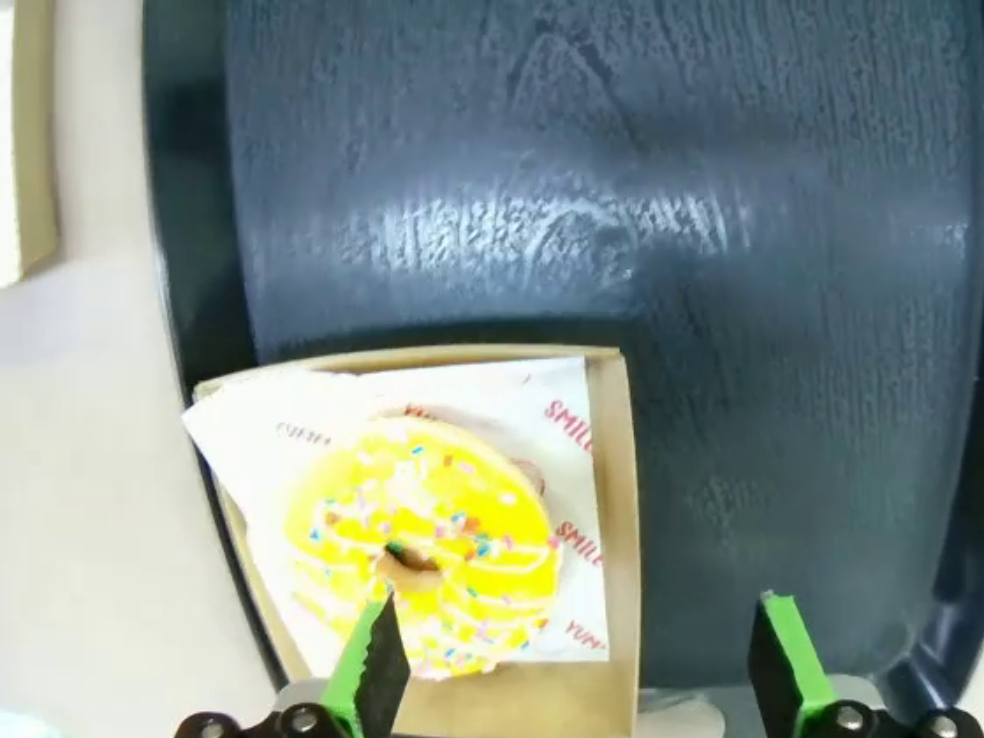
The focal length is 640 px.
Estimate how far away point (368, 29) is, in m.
0.160
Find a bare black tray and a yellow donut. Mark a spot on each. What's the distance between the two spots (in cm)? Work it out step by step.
Bare black tray: at (704, 265), depth: about 18.3 cm
Yellow donut: at (432, 548), depth: about 18.1 cm
Gap in the image plane: about 11.6 cm
Depth gap = 18.3 - 18.1 = 0.2 cm
Total distance = sqrt(gap in the image plane^2 + depth gap^2) = sqrt(11.6^2 + 0.2^2) = 11.6 cm
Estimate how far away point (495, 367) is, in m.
0.167
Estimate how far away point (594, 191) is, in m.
0.176
